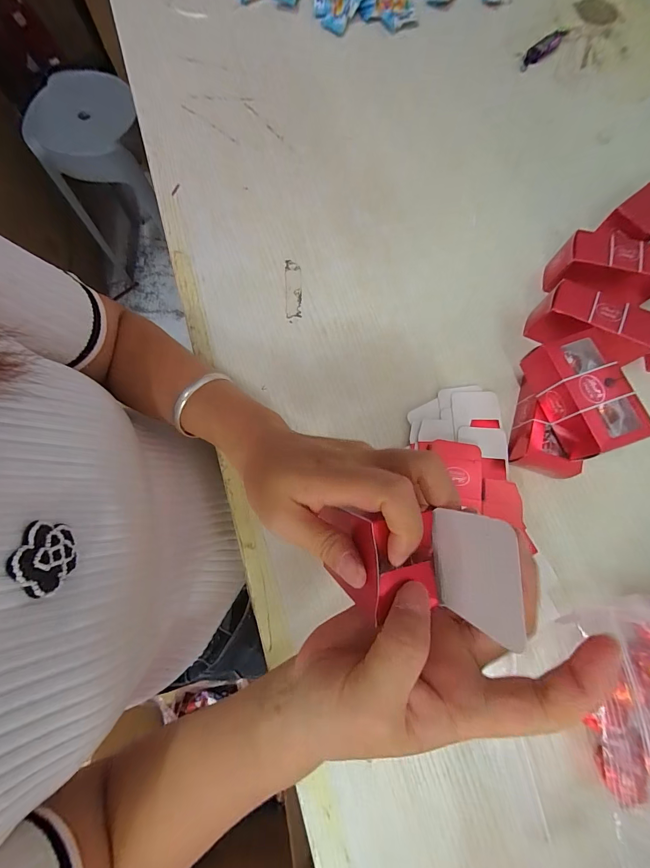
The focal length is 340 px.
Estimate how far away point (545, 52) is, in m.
0.417
